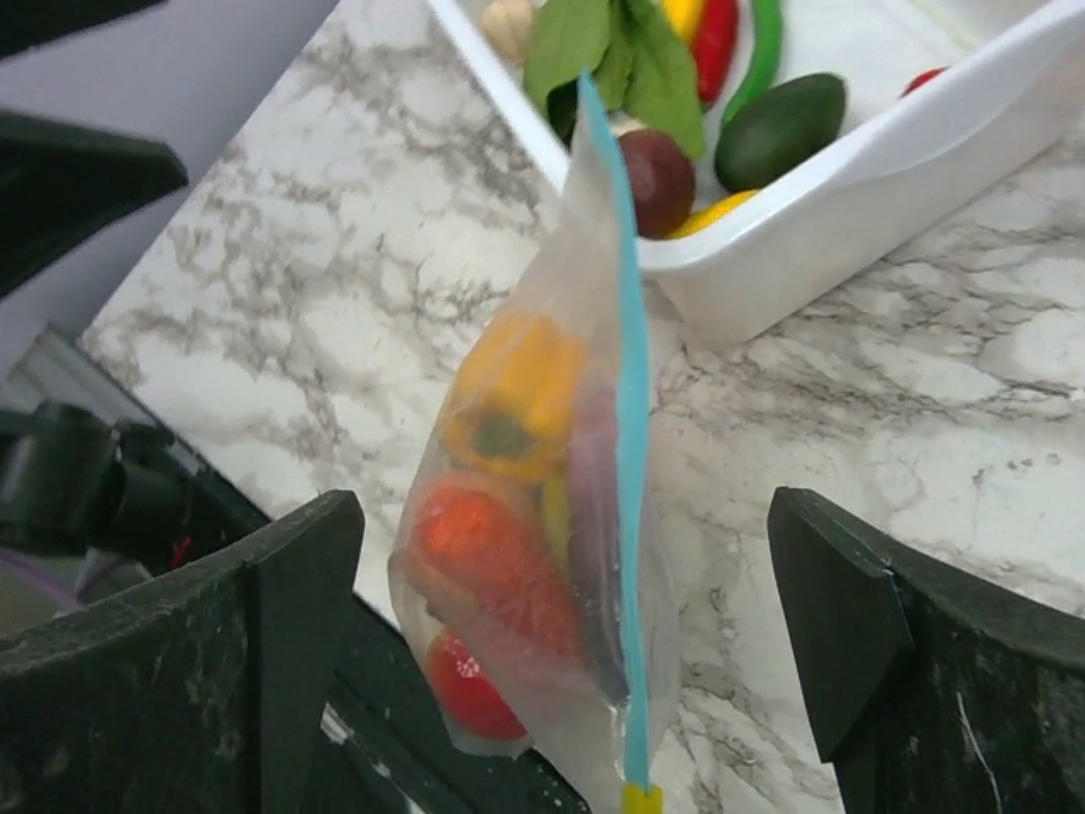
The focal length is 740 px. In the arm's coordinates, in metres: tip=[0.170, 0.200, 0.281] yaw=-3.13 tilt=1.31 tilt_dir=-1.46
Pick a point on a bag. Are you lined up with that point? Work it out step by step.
Bag: at (487, 580)
Where the gripper would land, going straight down: (757, 643)
Offset right in the picture: about -0.084 m
Offset up in the picture: about 0.014 m
Picture right, in the arm's axes = (cos(yaw), sin(yaw)) = (cos(-3.13), sin(-3.13)) = (-1.000, -0.012)
Picture up, in the arm's axes = (-sin(yaw), cos(yaw)) = (0.012, -1.000)
Move = offset right * picture right + offset up * picture up = -0.084 * (-1.000, -0.012) + 0.014 * (0.012, -1.000) = (0.084, -0.013) m
Target = tip + move = (0.170, 0.200) + (0.084, -0.013) = (0.254, 0.187) m
Distance to move = sqrt(0.084^2 + (-0.013)^2) = 0.085 m
Lined up (within 0.02 m)? 0.085 >= 0.02, so no
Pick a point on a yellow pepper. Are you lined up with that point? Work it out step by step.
Yellow pepper: at (517, 377)
Where the gripper would land, going straight down: (757, 643)
Offset right in the picture: about -0.085 m
Offset up in the picture: about 0.114 m
Picture right, in the arm's axes = (cos(yaw), sin(yaw)) = (cos(-3.13), sin(-3.13)) = (-1.000, -0.012)
Picture up, in the arm's axes = (-sin(yaw), cos(yaw)) = (0.012, -1.000)
Move = offset right * picture right + offset up * picture up = -0.085 * (-1.000, -0.012) + 0.114 * (0.012, -1.000) = (0.086, -0.113) m
Target = tip + move = (0.170, 0.200) + (0.086, -0.113) = (0.256, 0.087) m
Distance to move = sqrt(0.086^2 + (-0.113)^2) = 0.142 m
Lined up (within 0.02 m)? 0.142 >= 0.02, so no
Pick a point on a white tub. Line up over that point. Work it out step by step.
White tub: at (926, 148)
Where the gripper would land, going straight down: (757, 643)
Offset right in the picture: about 0.110 m
Offset up in the picture: about 0.189 m
Picture right, in the arm's axes = (cos(yaw), sin(yaw)) = (cos(-3.13), sin(-3.13)) = (-1.000, -0.012)
Picture up, in the arm's axes = (-sin(yaw), cos(yaw)) = (0.012, -1.000)
Move = offset right * picture right + offset up * picture up = 0.110 * (-1.000, -0.012) + 0.189 * (0.012, -1.000) = (-0.108, -0.190) m
Target = tip + move = (0.170, 0.200) + (-0.108, -0.190) = (0.062, 0.010) m
Distance to move = sqrt((-0.108)^2 + (-0.190)^2) = 0.219 m
Lined up before moving (within 0.02 m)? 0.219 >= 0.02, so no
